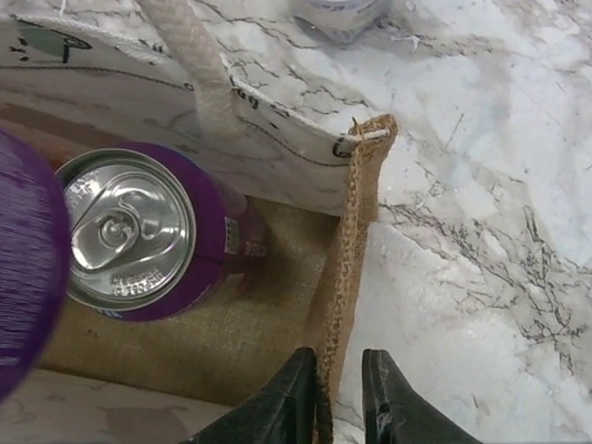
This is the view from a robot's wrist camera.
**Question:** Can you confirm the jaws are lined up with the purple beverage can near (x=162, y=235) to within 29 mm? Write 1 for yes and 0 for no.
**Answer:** 0

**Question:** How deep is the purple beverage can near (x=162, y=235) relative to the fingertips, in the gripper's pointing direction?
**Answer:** 42 mm

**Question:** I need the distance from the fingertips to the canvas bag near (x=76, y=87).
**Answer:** 125 mm

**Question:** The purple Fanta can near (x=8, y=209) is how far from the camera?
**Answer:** 88 mm

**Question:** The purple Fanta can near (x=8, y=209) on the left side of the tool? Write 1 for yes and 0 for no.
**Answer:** 1

